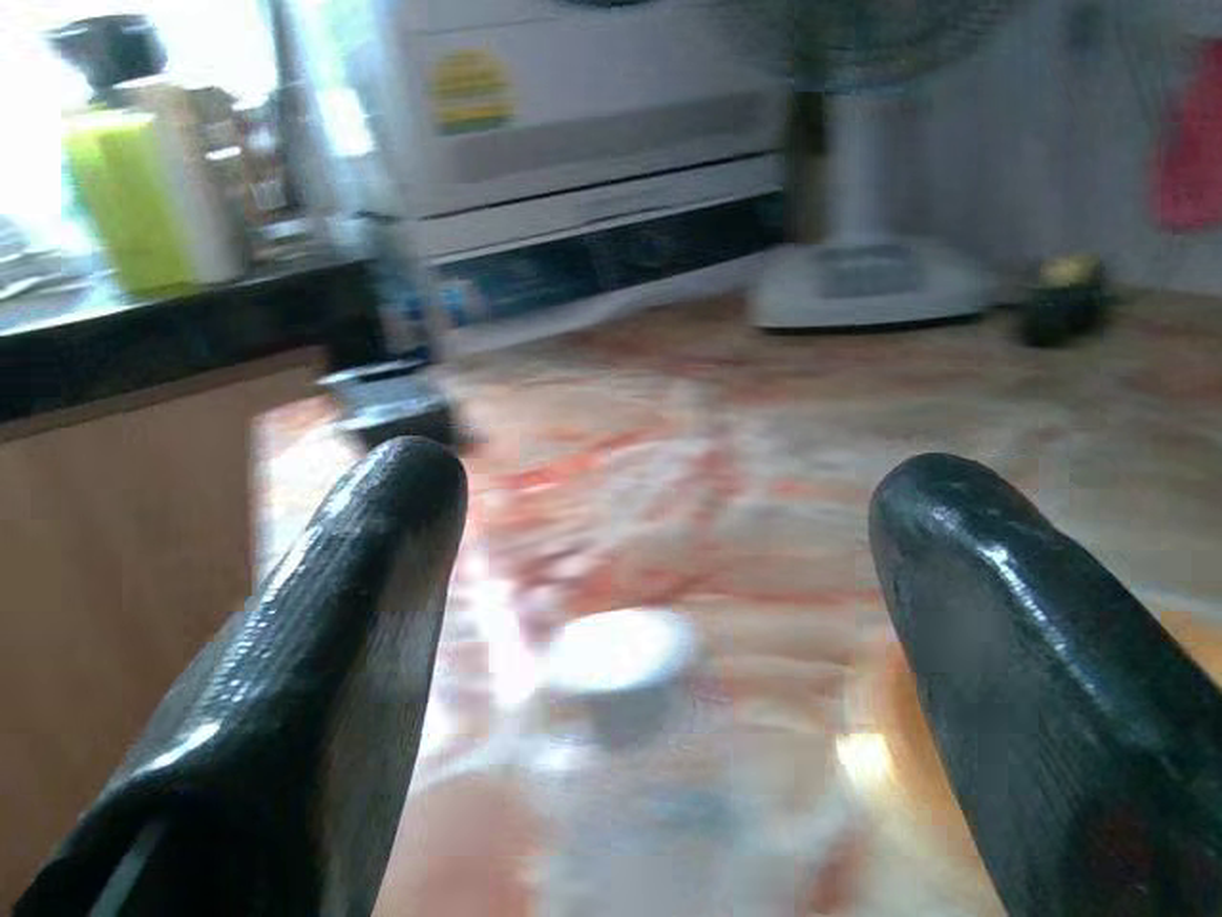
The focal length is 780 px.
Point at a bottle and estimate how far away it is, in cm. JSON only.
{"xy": [621, 851], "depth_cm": 28.0}
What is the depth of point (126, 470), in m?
0.97
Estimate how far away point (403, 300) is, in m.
1.06
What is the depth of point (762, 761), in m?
0.31
